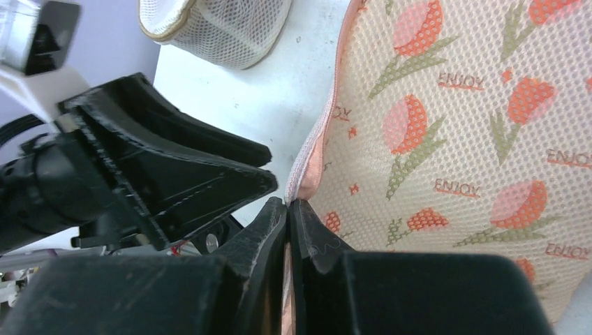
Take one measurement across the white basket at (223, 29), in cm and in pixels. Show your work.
Physical size ≈ 14.1 cm
Edges: (146, 34), (278, 34)
Size in pixels = 278 - 146 = 132 px
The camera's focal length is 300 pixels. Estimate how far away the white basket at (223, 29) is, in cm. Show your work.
Depth = focal length · physical size / size in pixels = 300 · 14.1 / 132 = 32.0 cm
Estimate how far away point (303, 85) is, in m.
0.33
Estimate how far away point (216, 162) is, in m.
0.19
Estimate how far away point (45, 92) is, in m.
0.16
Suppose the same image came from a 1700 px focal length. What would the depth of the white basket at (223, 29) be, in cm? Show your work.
Depth = focal length · physical size / size in pixels = 1700 · 14.1 / 132 = 181.6 cm
